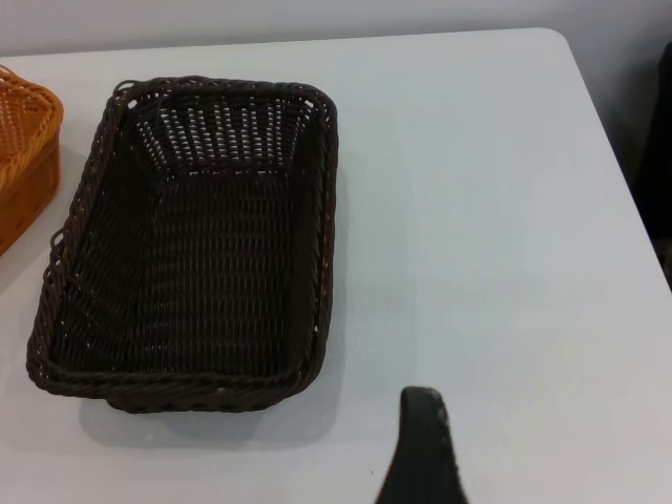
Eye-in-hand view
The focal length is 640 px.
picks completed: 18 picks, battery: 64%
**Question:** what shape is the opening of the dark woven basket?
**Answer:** It's roughly rectangular with rounded corners.

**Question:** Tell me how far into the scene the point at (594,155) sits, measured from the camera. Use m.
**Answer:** 0.674 metres

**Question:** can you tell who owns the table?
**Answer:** No, I can't tell who owns it from the photo.

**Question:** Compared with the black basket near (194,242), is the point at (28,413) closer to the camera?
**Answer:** yes

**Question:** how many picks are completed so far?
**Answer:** 18 picks are completed.

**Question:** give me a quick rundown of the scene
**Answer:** A dark woven basket sits empty on the left side of a white tabletop, with part of an orange-brown one at the left edge. The right side of the table is clear. A blurry dark gripper finger shows at the bottom of the frame.

